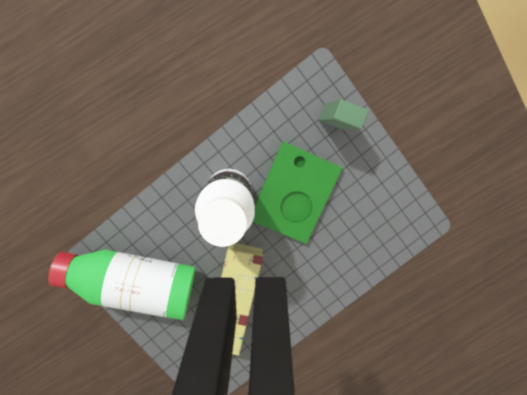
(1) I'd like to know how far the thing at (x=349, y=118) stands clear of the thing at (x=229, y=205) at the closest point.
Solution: 84 millimetres.
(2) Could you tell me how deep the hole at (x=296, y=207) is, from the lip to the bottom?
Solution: 4 millimetres.
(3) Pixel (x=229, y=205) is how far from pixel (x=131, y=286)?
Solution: 139 millimetres.
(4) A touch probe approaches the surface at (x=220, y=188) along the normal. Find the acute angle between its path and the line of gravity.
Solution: 71 degrees.
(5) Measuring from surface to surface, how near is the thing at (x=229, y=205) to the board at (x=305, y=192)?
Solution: 5 millimetres.
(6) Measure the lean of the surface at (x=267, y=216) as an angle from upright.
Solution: 90 degrees.
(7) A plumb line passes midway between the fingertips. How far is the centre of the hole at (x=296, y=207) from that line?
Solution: 49 millimetres.
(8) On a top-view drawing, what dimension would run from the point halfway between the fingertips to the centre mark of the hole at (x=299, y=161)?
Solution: 61 millimetres.
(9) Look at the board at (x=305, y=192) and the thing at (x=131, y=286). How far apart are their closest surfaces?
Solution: 65 millimetres.
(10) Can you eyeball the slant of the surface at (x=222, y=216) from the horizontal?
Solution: 0 degrees.
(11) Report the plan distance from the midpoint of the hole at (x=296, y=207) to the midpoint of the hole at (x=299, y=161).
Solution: 42 millimetres.
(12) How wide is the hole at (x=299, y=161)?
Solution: 11 millimetres.
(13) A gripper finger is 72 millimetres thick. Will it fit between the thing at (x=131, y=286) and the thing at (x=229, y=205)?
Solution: Nope.
